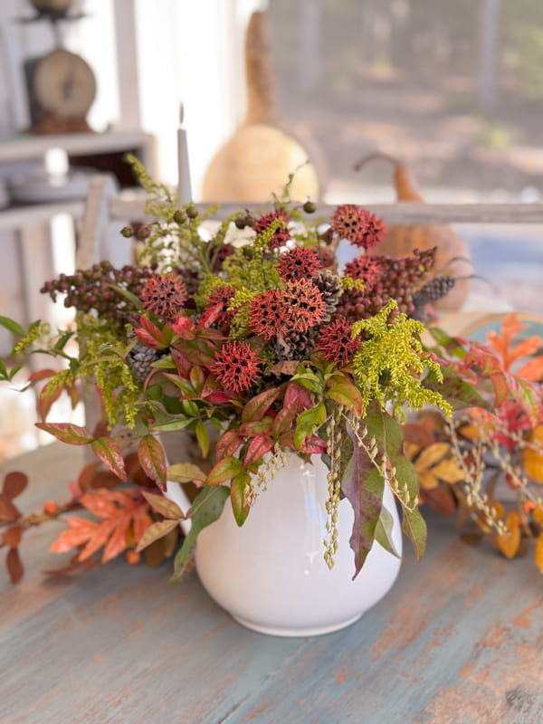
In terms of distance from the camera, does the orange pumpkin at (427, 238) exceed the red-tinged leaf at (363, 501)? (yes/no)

yes

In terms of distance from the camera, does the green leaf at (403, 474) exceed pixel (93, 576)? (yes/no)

no

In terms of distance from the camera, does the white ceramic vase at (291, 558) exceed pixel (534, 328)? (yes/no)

no

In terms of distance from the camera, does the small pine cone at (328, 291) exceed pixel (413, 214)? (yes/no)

no

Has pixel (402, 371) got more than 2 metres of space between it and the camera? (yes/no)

no

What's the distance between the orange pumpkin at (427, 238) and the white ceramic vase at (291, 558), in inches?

24.8 inches

